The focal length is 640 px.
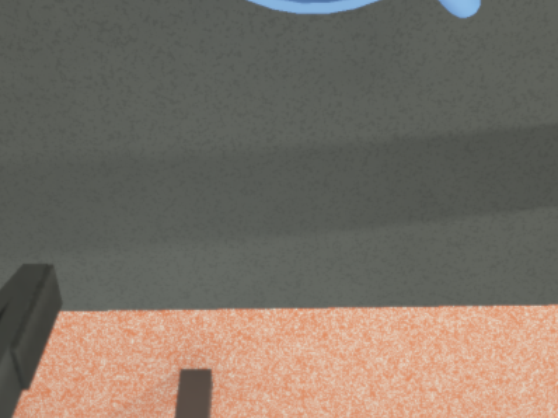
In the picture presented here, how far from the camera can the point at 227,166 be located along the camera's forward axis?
32.7 cm

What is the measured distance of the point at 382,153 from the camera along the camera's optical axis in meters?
0.324

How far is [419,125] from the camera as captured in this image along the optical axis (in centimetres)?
31.4

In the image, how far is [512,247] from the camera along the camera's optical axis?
1.199 feet

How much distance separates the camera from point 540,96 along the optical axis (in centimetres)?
30.6

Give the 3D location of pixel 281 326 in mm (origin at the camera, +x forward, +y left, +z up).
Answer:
(1765, -6, -324)

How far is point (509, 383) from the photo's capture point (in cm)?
194.4

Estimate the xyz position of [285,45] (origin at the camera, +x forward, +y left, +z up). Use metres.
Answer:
(0.287, -0.003, 0.074)

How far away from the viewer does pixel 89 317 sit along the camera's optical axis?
172.9 centimetres

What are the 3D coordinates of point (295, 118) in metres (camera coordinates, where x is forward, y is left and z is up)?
(0.310, -0.008, 0.044)

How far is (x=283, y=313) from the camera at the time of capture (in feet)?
5.690

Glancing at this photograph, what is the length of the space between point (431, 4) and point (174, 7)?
0.112 metres

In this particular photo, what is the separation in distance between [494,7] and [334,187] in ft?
0.380

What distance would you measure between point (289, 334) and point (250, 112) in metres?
1.533

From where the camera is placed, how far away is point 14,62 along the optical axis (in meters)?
0.289
